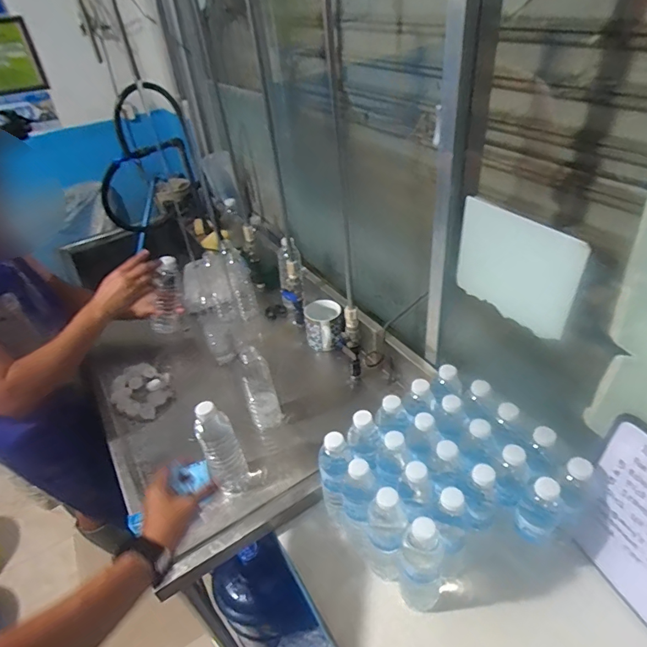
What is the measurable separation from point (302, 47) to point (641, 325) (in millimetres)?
1202

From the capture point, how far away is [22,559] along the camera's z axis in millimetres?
1531

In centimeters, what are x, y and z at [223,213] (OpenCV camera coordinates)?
(-32.8, -36.1, 144.1)

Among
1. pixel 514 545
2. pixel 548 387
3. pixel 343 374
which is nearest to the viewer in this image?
pixel 514 545

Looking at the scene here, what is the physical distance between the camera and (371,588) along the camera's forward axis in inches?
27.73

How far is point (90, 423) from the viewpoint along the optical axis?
118.6 cm

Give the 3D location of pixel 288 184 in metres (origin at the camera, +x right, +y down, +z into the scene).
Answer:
(-0.108, -0.428, 1.357)

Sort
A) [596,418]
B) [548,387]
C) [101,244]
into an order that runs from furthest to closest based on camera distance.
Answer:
[101,244] → [548,387] → [596,418]

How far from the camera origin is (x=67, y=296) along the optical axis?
3.368ft

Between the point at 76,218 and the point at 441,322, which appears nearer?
the point at 441,322

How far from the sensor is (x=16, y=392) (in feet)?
2.802

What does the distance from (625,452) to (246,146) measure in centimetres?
134.1

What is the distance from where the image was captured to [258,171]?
5.066 ft

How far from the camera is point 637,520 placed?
0.602 metres

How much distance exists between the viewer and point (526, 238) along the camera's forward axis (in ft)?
2.031

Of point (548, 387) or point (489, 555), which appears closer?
point (489, 555)

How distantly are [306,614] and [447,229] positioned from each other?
99.1 centimetres

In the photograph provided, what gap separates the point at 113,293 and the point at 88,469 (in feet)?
1.969

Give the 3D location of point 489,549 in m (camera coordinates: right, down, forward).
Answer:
(0.270, 0.366, 0.715)

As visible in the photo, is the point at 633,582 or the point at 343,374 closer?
the point at 633,582

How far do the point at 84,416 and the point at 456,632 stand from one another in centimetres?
100.3

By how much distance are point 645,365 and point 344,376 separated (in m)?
0.643

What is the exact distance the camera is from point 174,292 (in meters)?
1.137
